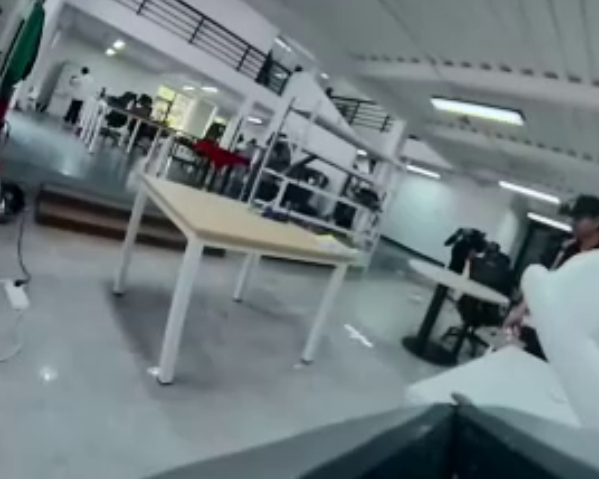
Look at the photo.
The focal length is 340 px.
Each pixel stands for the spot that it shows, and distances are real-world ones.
From the spot at pixel (x=466, y=130) to the spot at pixel (x=468, y=345) it is 319 centimeters.
The distance of the spot at pixel (x=542, y=238) from the spot at pixel (x=229, y=276) is about 467 centimeters.
Of the spot at pixel (x=229, y=276) and the spot at pixel (x=564, y=39), the one farther from the camera is the spot at pixel (x=229, y=276).
Between the spot at pixel (x=564, y=39) and the spot at pixel (x=504, y=383), the distance is 249 centimeters.
The spot at pixel (x=466, y=130) is at a depth of 445 centimeters.
From where the picture was taken, the spot at pixel (x=544, y=144) is about 359 centimeters away.
